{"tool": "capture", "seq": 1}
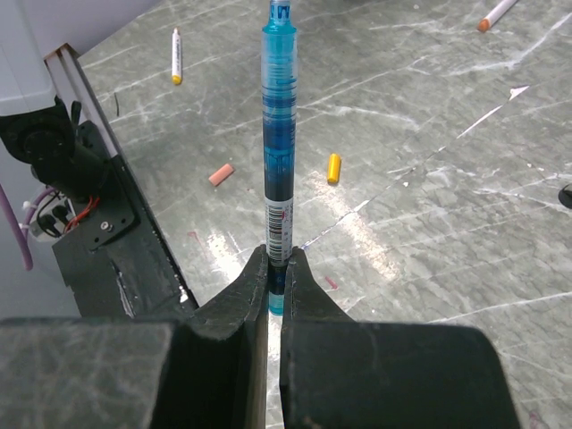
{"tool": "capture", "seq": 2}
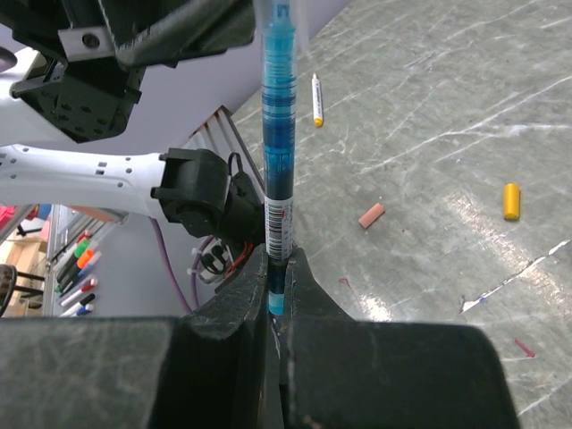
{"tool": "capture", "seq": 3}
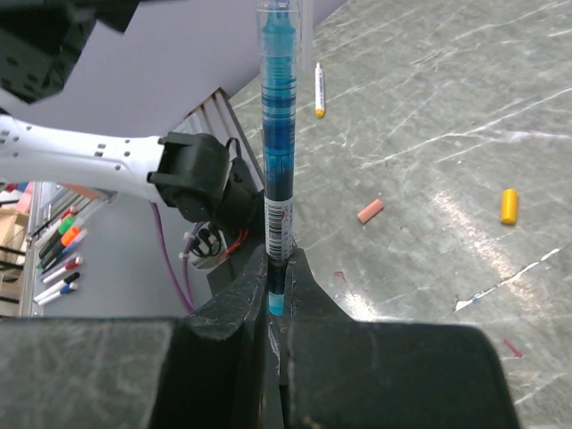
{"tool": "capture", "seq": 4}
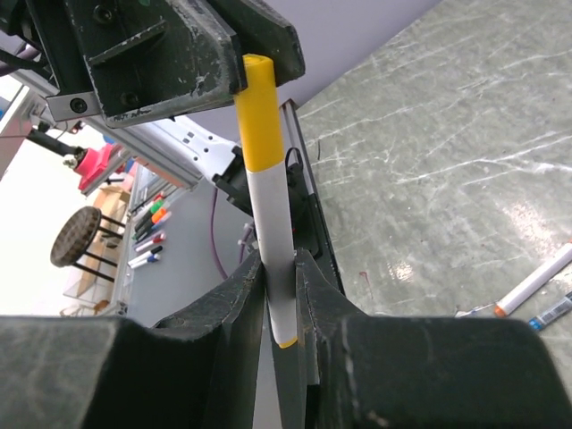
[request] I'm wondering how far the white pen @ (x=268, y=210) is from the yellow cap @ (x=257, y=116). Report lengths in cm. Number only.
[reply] 3.3
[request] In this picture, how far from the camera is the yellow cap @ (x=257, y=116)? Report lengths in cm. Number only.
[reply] 9.6
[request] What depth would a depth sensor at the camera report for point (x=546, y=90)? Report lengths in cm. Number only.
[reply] 41.3
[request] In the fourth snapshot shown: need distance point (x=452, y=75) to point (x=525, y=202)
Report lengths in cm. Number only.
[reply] 23.9
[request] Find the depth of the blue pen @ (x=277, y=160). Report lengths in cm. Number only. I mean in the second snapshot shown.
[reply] 10.7
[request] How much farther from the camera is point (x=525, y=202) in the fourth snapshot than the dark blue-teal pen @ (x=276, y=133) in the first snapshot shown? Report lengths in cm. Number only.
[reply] 26.6
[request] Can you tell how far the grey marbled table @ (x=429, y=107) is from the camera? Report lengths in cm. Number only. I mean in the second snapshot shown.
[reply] 41.6
